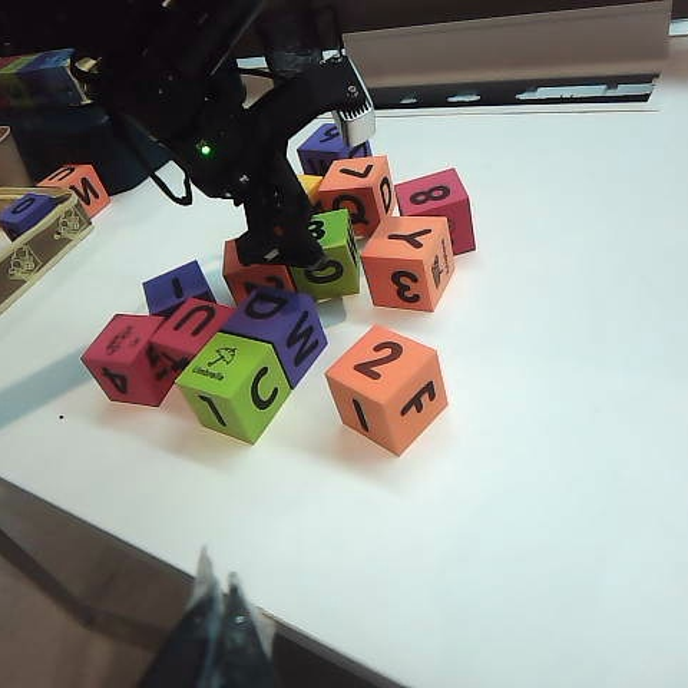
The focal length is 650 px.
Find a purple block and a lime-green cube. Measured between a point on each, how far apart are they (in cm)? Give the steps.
Purple block: pixel (275, 316), depth ~ 46.1 cm
Lime-green cube: pixel (234, 386), depth ~ 42.3 cm
Gap in the image plane ~ 5.4 cm
Depth gap = 46.1 - 42.3 = 3.8 cm
Distance = sqrt(gap in the image plane**2 + depth gap**2) = sqrt(5.4**2 + 3.8**2) = 6.6 cm
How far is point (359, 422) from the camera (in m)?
0.414
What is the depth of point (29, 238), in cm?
70.0
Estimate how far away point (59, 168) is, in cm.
82.9
